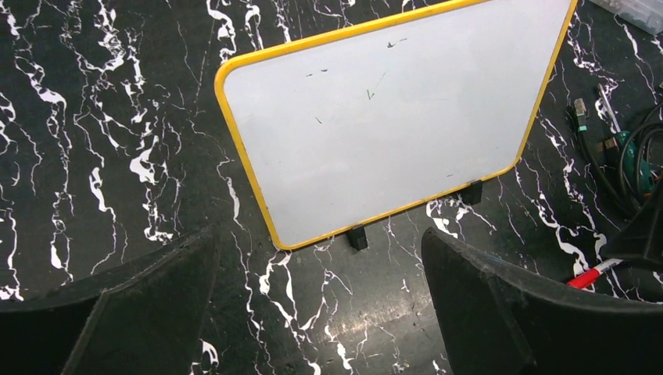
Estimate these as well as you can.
how far r the fingers from the red marker near (588, 277) Measured at the fingertips, my distance to the red marker near (588, 277) is 41.9 cm.
Camera view: the whiteboard near (378, 109) left or right of the gripper? With respect to the fingers, the whiteboard near (378, 109) is located on the right.
For this image, determine the depth of the whiteboard near (378, 109). The whiteboard near (378, 109) sits 28.1 cm from the camera.
